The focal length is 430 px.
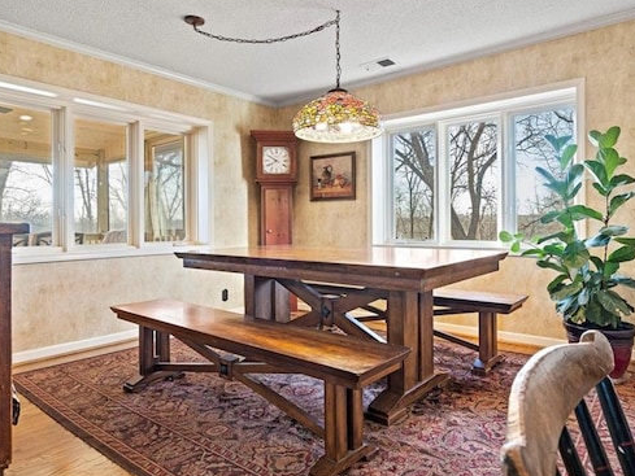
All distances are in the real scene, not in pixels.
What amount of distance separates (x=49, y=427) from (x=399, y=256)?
2.08m

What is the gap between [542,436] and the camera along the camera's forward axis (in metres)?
0.43

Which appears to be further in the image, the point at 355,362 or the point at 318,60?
the point at 318,60

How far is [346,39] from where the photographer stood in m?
3.38

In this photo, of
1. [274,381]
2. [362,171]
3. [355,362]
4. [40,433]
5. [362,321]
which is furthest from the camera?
[362,171]

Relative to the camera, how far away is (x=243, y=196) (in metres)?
4.95

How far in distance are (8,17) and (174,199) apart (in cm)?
195

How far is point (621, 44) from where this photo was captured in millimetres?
2976

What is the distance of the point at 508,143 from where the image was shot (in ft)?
12.3

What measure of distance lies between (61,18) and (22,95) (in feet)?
2.37

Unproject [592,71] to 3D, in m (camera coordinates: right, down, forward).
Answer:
(2.06, -1.25, 3.11)

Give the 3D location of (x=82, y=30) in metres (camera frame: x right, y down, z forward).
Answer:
(-1.76, -1.56, 3.29)

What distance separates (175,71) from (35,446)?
3.31 metres

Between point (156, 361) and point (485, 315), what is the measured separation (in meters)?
2.18

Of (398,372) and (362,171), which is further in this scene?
(362,171)

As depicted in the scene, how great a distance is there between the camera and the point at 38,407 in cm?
252

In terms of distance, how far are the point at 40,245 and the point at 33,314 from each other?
545 millimetres

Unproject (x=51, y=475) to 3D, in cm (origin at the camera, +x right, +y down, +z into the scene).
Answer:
(-109, 97, 186)

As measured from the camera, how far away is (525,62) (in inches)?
135

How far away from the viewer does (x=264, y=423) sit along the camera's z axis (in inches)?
88.0

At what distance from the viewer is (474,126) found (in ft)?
13.0

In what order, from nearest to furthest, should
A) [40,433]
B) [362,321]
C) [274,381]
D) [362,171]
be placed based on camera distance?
[40,433], [274,381], [362,321], [362,171]

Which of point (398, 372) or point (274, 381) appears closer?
point (398, 372)
